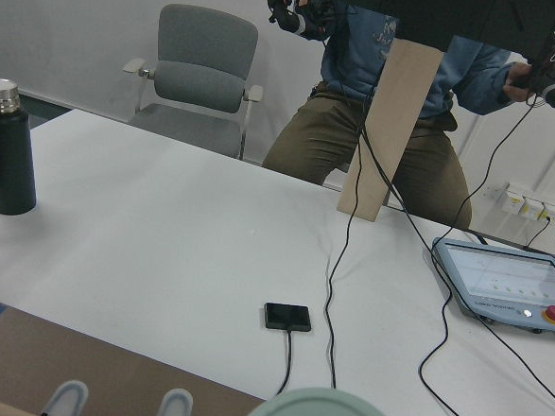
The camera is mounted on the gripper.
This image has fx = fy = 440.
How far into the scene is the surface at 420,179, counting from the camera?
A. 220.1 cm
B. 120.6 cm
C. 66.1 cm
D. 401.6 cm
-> B
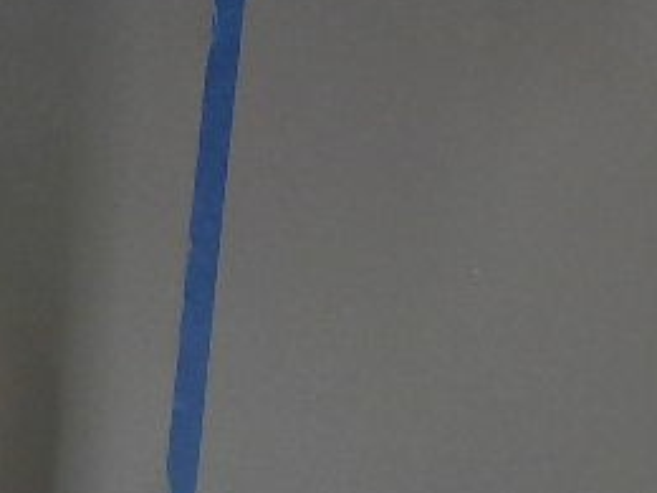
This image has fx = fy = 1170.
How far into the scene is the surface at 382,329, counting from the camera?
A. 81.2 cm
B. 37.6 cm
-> B
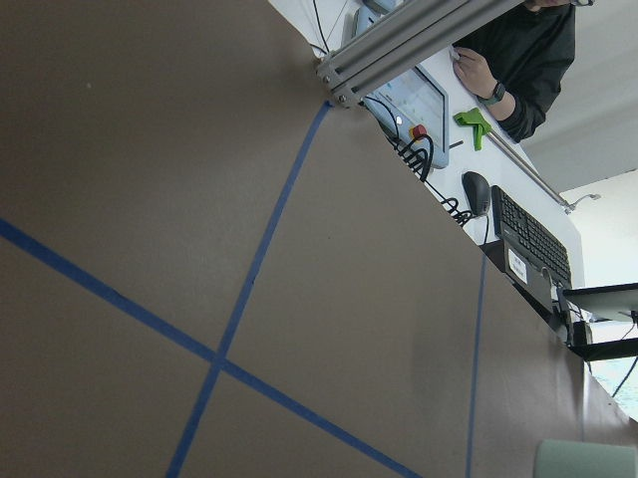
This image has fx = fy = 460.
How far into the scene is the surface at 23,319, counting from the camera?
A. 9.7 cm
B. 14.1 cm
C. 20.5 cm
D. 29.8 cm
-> D
